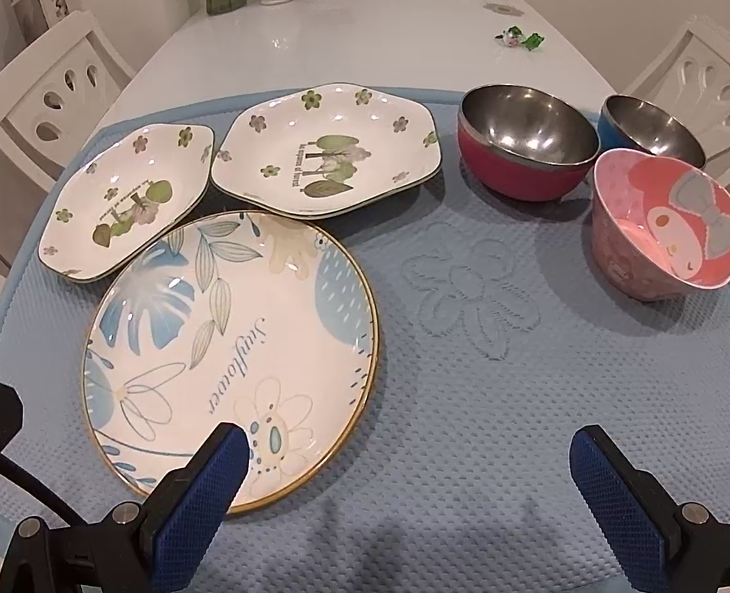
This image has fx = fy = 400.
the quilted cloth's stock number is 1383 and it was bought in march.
The blue steel bowl located at x=652, y=127 — depth (centimeters)? Just the number. 30.9
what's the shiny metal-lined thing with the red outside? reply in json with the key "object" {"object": "bowl"}
What is the distance between the camera and the small green trinket located at x=528, y=42 (centimeters)? Just the number. 51.2
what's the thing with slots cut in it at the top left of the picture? it's the back of a white chair.
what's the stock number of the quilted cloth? its stock number is 1383.
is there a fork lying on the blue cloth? no, there's no fork
